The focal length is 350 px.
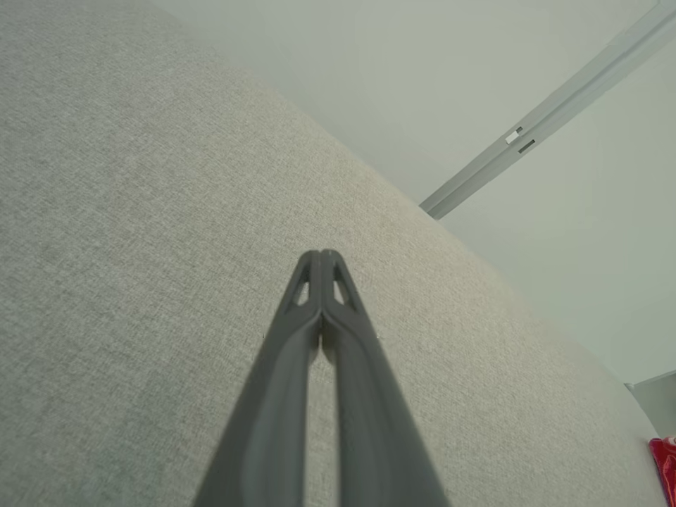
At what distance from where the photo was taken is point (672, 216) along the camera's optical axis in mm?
697

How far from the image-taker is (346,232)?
270 mm

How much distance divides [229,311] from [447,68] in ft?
1.854

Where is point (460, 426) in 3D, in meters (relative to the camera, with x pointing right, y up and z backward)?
(0.078, -0.110, -0.228)

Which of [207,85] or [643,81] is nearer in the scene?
[207,85]

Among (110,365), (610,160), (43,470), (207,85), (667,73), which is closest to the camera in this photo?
(43,470)

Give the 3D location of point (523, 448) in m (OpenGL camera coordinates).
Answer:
(0.134, -0.140, -0.258)

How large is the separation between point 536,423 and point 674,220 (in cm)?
68.4

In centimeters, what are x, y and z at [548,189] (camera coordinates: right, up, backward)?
(40.9, 12.5, -69.1)

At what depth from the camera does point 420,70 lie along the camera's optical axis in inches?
22.45

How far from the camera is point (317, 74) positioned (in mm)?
595

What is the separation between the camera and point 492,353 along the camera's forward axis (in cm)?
30.9

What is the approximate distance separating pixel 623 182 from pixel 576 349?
1.266 feet

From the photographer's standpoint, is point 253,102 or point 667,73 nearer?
point 253,102

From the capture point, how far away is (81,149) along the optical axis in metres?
0.163

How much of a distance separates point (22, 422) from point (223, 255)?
10.5 centimetres

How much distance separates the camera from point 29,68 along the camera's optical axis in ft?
0.558

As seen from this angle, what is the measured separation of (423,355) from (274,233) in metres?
0.132

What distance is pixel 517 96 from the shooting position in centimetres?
57.7

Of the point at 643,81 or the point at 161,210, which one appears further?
the point at 643,81

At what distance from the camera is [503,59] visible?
0.542m

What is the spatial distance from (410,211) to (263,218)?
207mm

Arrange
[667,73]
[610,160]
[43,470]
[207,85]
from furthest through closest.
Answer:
[610,160]
[667,73]
[207,85]
[43,470]
